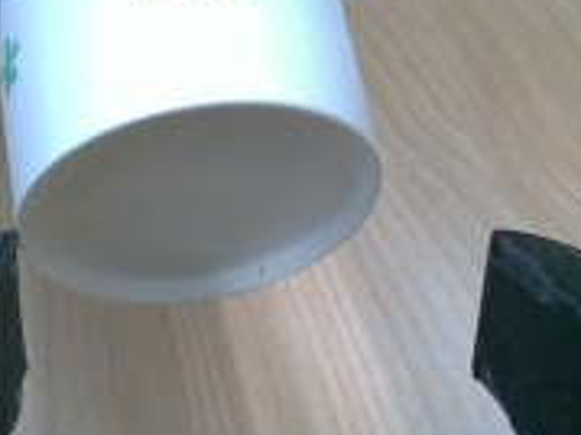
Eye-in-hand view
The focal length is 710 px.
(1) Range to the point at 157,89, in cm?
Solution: Close to 9.3 cm.
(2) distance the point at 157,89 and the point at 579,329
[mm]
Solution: My estimate is 58 mm.
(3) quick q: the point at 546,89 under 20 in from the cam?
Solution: yes
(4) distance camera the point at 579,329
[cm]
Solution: I'd say 8.1 cm.
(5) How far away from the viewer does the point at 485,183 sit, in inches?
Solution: Looks like 9.8 in.
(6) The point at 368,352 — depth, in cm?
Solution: The depth is 21.4 cm.
